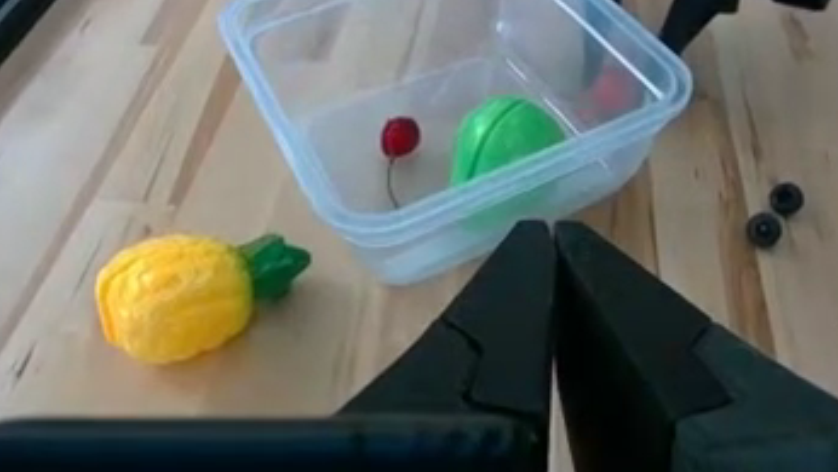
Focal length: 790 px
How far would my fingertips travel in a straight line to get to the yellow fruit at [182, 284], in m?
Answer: 0.223 m
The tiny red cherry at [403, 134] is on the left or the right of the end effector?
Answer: left
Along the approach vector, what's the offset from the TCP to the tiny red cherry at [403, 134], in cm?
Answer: 26.5 cm
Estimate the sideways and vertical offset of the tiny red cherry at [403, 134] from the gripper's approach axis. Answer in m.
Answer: left by 0.055 m / down by 0.080 m
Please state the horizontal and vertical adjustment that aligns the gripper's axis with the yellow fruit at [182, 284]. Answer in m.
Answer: left by 0.126 m / down by 0.099 m
